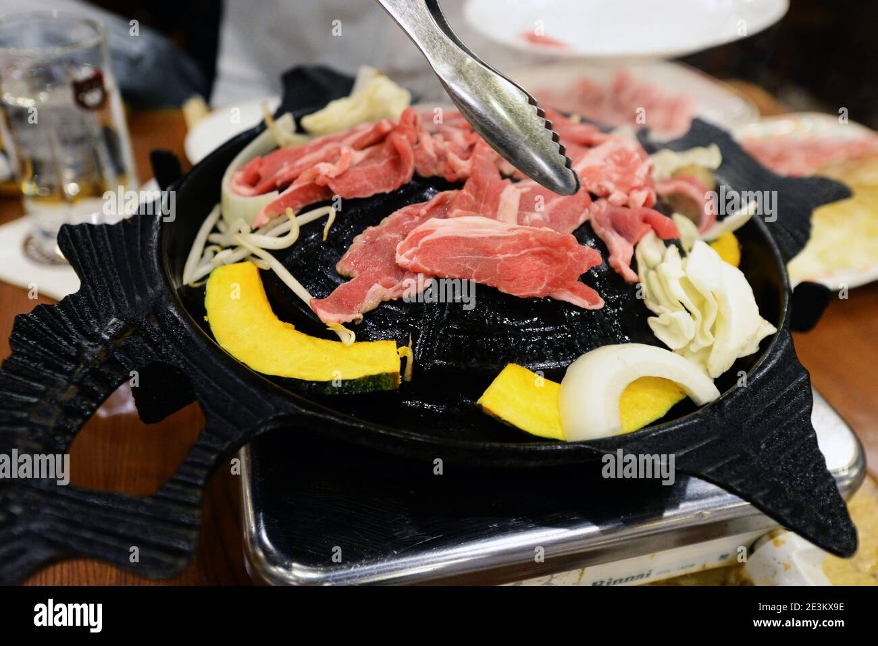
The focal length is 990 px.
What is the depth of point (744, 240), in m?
0.511
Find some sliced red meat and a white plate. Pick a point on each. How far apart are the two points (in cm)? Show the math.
Sliced red meat: pixel (501, 258), depth: about 42.2 cm
White plate: pixel (652, 73), depth: about 95.9 cm
Offset across the image: about 28.0 cm
Depth offset = 95.9 - 42.2 = 53.7 cm
Straight-line distance = sqrt(offset across the image^2 + depth offset^2) = sqrt(28.0^2 + 53.7^2) = 60.6 cm
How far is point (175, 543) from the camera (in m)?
0.343
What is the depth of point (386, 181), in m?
0.459
